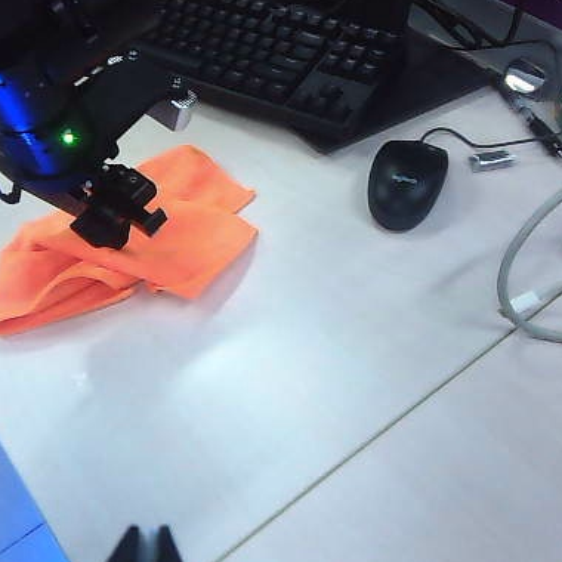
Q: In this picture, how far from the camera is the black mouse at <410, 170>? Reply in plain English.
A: Along the camera's viewing axis, the black mouse at <410, 170> is 57 centimeters out.
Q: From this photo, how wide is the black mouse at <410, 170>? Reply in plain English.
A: The black mouse at <410, 170> is approximately 6 centimeters in width.
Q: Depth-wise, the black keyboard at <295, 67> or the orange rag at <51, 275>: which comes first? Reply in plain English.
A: Comparing the black keyboard at <295, 67> with the orange rag at <51, 275>, the nearer to the camera is the orange rag.
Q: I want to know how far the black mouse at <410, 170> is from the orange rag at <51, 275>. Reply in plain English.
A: As the crow flies, the black mouse at <410, 170> to the orange rag at <51, 275> is 31 centimeters.
